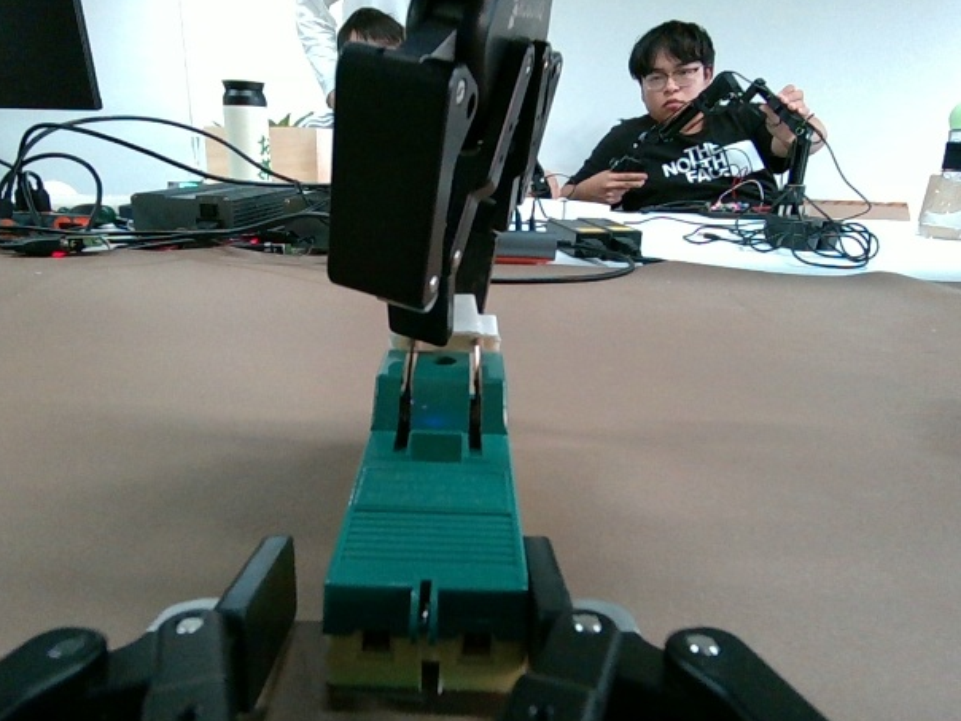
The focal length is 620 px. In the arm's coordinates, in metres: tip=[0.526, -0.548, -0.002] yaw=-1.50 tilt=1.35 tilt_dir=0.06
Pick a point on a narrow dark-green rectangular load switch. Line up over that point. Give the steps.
Narrow dark-green rectangular load switch: at (425, 514)
Spot straight below the gripper: (417, 587)
Offset right in the picture ≈ 0.002 m
Offset up in the picture ≈ -0.004 m
Picture right, in the arm's axes = (cos(yaw), sin(yaw)) = (cos(-1.50), sin(-1.50)) = (0.071, -0.997)
Picture up, in the arm's axes = (-sin(yaw), cos(yaw)) = (0.997, 0.071)
Move = offset right * picture right + offset up * picture up = 0.002 * (0.071, -0.997) + (-0.004) * (0.997, 0.071) = (-0.004, -0.002) m
Target = tip + move = (0.526, -0.548) + (-0.004, -0.002) = (0.522, -0.550) m
Length of the move = sqrt((-0.004)^2 + (-0.002)^2) = 0.004 m
Lined up before moving (within 0.02 m)? 0.004 < 0.02, so yes
